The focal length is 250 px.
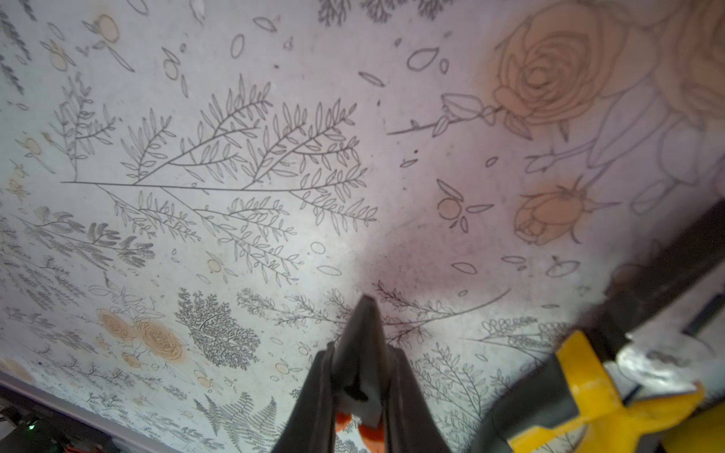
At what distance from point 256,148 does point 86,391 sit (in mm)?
323

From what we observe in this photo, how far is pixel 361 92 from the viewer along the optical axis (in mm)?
81

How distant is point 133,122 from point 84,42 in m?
0.028

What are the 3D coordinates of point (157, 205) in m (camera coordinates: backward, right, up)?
(-0.121, -0.095, 0.007)

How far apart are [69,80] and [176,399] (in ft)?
0.736

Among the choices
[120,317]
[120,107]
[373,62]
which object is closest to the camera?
[373,62]

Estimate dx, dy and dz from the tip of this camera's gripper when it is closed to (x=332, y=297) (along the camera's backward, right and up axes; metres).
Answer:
(-0.027, -0.012, 0.017)

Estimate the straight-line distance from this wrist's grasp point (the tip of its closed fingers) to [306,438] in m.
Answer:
0.038

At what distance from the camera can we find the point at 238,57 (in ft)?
0.277

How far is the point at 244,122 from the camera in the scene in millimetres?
94

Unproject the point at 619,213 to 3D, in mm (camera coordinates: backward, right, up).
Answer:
(-80, 83, 2)

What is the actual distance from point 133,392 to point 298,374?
181mm

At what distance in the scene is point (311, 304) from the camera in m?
0.127

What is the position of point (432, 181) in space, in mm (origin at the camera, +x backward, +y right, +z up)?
(-88, 26, 13)

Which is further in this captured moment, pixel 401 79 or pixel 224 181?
pixel 224 181

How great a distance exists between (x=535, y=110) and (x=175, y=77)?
120 millimetres

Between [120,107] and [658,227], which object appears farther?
[120,107]

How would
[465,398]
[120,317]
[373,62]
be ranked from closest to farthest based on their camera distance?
[373,62]
[465,398]
[120,317]

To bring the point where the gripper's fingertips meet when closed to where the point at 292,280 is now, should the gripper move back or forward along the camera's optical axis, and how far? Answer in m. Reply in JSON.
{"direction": "forward", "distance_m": 0.028}

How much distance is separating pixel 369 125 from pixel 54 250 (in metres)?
0.205

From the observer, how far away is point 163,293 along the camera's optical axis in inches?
5.94

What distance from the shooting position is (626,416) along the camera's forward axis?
8.7cm

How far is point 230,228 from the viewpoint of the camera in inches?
4.61

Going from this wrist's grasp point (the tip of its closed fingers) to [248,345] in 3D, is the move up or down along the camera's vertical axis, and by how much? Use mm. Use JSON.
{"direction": "down", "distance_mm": 19}

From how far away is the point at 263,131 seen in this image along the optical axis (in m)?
0.094

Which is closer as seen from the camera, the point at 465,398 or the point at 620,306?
the point at 620,306

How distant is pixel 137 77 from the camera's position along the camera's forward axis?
95 millimetres
